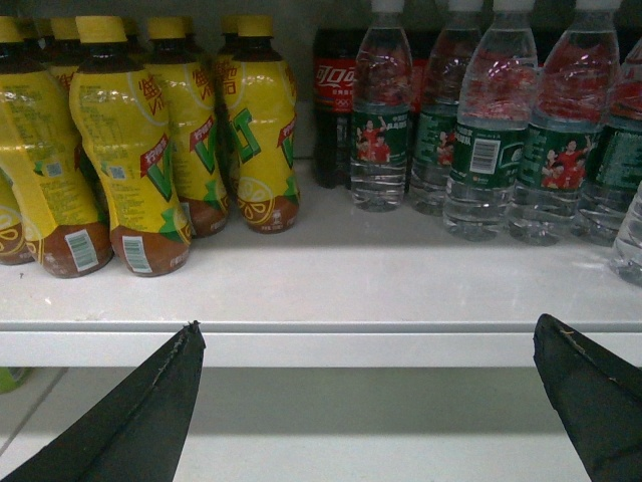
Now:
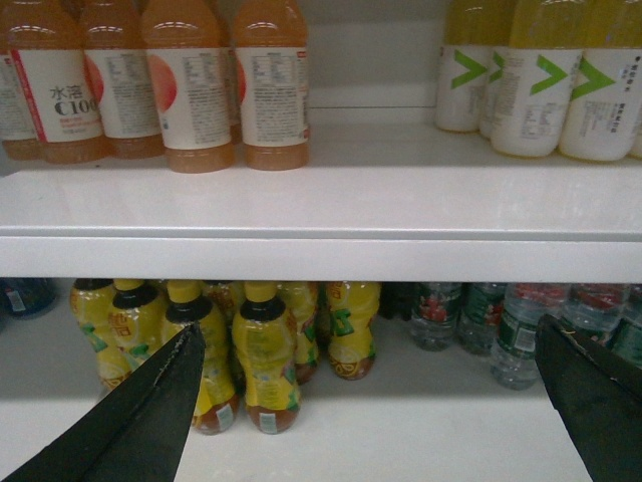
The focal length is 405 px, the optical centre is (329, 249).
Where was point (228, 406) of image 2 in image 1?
[84, 233]
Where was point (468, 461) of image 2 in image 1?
[404, 302]
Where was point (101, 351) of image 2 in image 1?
out of view
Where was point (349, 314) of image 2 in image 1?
[250, 119]
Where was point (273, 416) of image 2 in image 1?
[139, 240]
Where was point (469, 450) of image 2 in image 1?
[407, 292]
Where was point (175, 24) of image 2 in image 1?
out of view
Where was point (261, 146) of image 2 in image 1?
out of view
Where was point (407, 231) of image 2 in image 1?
out of view
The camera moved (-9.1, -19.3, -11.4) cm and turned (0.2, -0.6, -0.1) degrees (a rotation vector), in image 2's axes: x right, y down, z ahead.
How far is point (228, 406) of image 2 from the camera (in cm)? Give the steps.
Match in image 1: (84, 233)
Lens distortion: small
Without the rotation = (84, 233) rotated by (-0.2, 0.6, 0.1) degrees = (90, 234)
Disparity in y = 234 - 406 = -172 px
Pixels from centre = 234 - 249 = -15 px
Depth = (focal length * move down - pixels from centre * move ahead) / disparity = (405 * (-19.3) - (-15) * (-11.4)) / (-172) = (-7816.5 - 171) / (-172) = -7987.5 / (-172) = 46.4 cm
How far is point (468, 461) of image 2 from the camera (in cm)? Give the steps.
Match in image 1: (404, 302)
Lens distortion: small
Without the rotation = (404, 302) rotated by (-0.2, 0.6, 0.1) degrees = (408, 304)
Disparity in y = 304 - 461 = -157 px
Pixels from centre = 304 - 249 = 55 px
Depth = (focal length * move down - pixels from centre * move ahead) / disparity = (405 * (-19.3) - 55 * (-11.4)) / (-157) = (-7816.5 - (-627)) / (-157) = -7189.5 / (-157) = 45.8 cm
